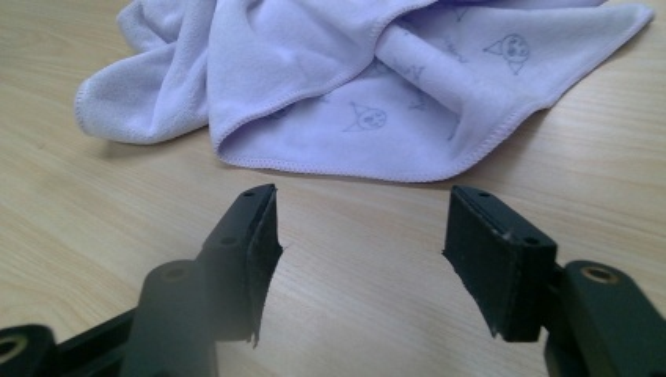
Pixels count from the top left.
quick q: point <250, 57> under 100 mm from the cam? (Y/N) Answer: N
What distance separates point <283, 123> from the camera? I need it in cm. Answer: approximately 22 cm
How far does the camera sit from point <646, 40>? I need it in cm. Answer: approximately 23 cm
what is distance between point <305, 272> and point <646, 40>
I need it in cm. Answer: approximately 27 cm
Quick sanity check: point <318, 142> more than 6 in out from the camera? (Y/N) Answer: Y
